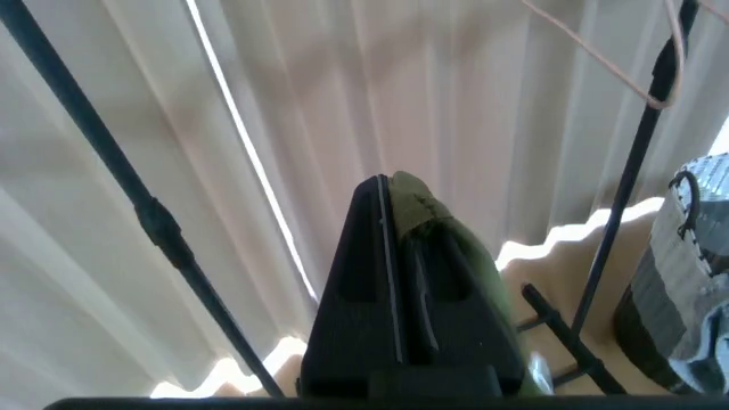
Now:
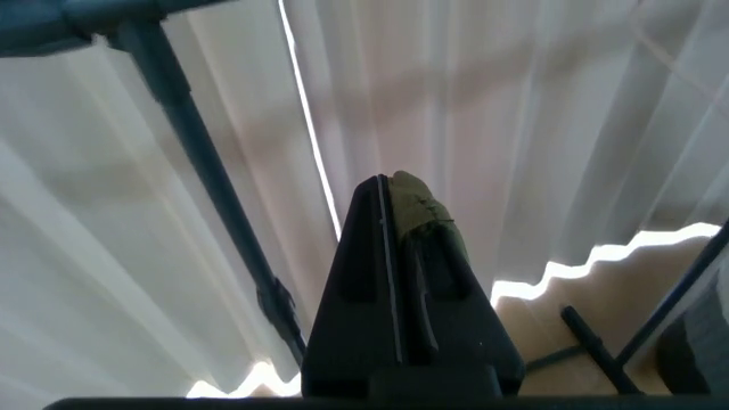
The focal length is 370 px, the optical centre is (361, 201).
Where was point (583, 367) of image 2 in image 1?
[542, 339]
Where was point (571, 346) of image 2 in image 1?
[529, 320]
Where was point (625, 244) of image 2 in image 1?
[584, 223]
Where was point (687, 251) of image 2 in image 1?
[644, 226]
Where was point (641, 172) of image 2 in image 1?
[577, 143]
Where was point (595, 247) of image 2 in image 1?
[554, 227]
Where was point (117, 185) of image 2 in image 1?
[49, 158]
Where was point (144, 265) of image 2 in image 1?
[84, 244]
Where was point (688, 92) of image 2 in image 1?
[601, 60]
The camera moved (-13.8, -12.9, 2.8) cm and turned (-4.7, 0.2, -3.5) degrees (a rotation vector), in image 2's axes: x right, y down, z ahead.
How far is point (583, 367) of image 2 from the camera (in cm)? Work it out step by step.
In image 1: (542, 339)
Lens distortion: small
Without the rotation = (542, 339) rotated by (4.7, -0.2, 3.5) degrees = (528, 316)
Parallax in x = 528 - 583 = -55 px
Pixels from centre = 528 - 361 = 167 px
Depth = (focal length * move right - pixels from centre * move ahead) / parallax = (370 * (-13.8) - 167 * 2.8) / (-55) = (-5106 - 467.6) / (-55) = -5573.6 / (-55) = 101.3 cm
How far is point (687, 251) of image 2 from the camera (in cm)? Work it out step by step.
In image 1: (644, 226)
Lens distortion: small
Without the rotation = (644, 226) rotated by (4.7, -0.2, 3.5) degrees = (640, 213)
Parallax in x = 640 - 687 = -47 px
Pixels from centre = 640 - 361 = 279 px
Depth = (focal length * move right - pixels from centre * move ahead) / parallax = (370 * (-13.8) - 279 * 2.8) / (-47) = (-5106 - 781.2) / (-47) = -5887.2 / (-47) = 125.3 cm
